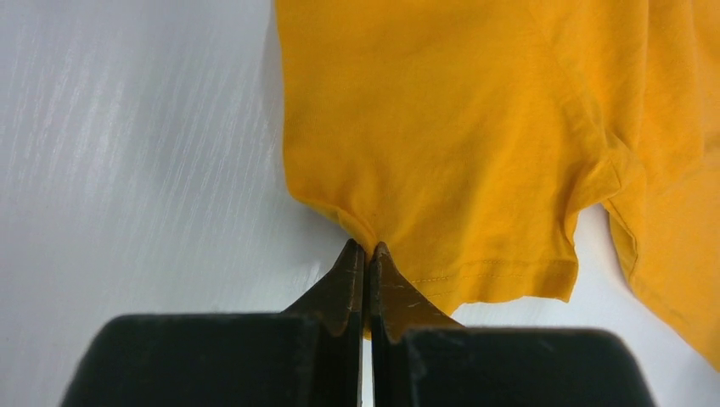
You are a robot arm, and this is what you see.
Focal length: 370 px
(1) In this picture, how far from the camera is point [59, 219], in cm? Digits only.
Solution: 11.5
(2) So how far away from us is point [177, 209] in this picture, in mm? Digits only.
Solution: 128
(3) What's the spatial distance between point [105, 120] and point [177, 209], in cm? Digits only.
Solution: 3.5
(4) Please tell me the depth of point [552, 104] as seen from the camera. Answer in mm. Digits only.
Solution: 175
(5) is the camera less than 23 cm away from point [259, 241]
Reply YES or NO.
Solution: YES
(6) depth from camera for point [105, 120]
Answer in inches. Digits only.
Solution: 4.4
